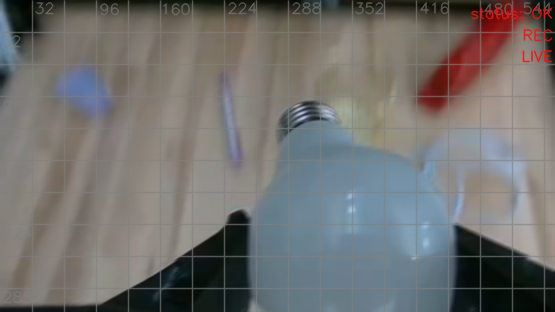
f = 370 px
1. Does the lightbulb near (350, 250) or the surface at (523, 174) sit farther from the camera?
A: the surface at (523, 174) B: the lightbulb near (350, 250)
A
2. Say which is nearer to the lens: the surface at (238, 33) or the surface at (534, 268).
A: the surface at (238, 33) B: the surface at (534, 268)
B
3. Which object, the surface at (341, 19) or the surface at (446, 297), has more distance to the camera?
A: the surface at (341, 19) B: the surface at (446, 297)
A
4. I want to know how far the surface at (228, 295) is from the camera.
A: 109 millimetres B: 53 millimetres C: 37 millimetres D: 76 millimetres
D
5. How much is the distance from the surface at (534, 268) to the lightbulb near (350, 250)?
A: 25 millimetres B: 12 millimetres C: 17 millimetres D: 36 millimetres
D
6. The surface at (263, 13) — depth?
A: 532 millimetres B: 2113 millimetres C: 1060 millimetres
A
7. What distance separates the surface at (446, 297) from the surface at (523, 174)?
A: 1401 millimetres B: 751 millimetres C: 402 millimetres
C
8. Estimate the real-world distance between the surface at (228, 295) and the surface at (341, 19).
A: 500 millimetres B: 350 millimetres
A
